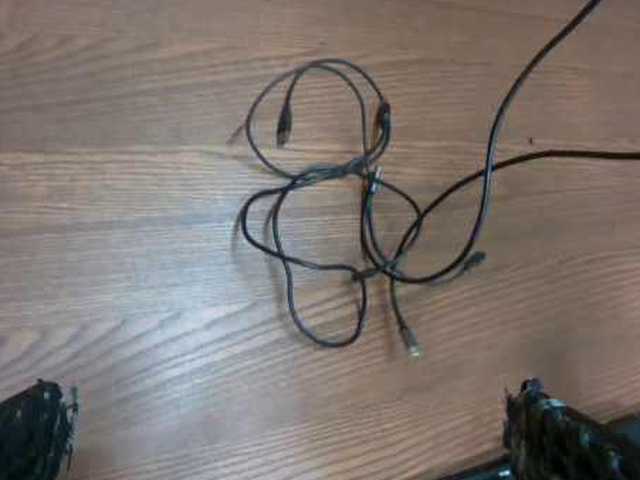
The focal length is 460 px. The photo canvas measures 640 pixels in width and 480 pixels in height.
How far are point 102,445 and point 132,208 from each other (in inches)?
8.12

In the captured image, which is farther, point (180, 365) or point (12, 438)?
point (180, 365)

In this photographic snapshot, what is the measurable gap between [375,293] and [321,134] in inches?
7.31

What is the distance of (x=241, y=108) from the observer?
49.0 centimetres

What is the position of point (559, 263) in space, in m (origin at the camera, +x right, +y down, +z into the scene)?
(0.306, 0.030, 0.606)

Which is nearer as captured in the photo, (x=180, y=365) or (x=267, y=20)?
(x=180, y=365)

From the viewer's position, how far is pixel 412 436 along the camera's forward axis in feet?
1.541

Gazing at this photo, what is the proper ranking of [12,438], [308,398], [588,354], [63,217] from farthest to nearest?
1. [588,354]
2. [308,398]
3. [63,217]
4. [12,438]

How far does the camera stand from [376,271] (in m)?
0.500

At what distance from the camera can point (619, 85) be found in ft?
2.464

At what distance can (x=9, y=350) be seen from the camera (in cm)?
35.6

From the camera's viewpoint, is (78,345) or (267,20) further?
(267,20)

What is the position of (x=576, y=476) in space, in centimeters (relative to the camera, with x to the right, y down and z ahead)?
(4.3, 4.0, 7.9)

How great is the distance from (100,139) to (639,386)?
0.700 metres

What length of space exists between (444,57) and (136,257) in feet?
1.543

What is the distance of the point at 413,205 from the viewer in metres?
0.542

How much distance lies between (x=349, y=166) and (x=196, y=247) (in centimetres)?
19.6

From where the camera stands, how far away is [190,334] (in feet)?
1.354

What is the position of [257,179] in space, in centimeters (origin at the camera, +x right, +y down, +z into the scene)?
(-6.5, -6.2, 47.6)

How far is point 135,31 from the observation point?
467mm

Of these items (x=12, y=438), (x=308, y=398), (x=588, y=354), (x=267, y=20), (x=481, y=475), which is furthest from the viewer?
(x=588, y=354)

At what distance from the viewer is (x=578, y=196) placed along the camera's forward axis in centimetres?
65.1

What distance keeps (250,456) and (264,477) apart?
0.023 m
